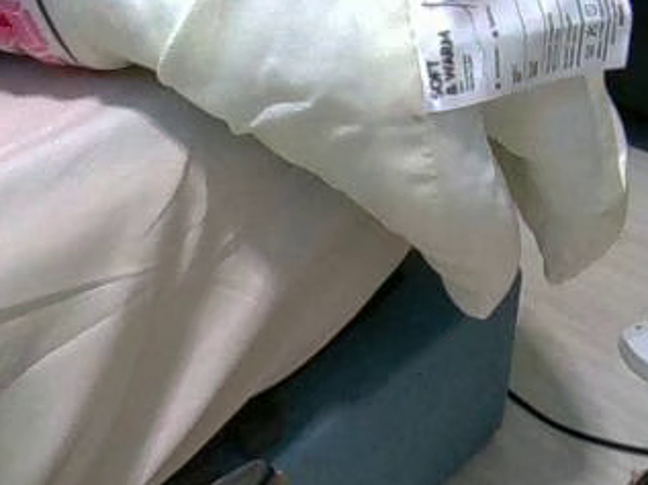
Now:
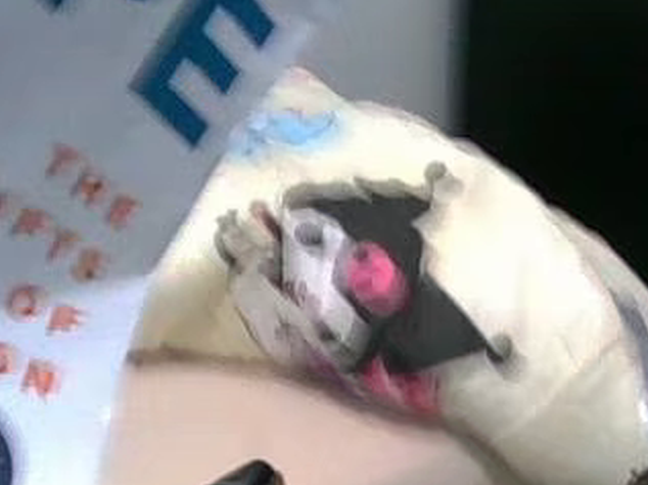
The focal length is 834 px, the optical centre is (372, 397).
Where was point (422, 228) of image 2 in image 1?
out of view
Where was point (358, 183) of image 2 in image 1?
out of view
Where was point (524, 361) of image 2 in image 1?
out of view
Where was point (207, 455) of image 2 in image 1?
out of view
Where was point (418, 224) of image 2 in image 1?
out of view
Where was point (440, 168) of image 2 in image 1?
out of view
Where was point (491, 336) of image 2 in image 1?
out of view
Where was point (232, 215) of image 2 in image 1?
out of view
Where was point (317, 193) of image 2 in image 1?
out of view
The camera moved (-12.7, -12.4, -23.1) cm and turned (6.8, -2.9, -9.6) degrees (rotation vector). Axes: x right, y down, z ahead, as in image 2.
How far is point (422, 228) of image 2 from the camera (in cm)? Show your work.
Match in image 1: out of view, so can't triangulate
Estimated depth ~ 56.9 cm
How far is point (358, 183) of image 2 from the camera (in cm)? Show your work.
Match in image 1: out of view, so can't triangulate
Estimated depth ~ 61.1 cm
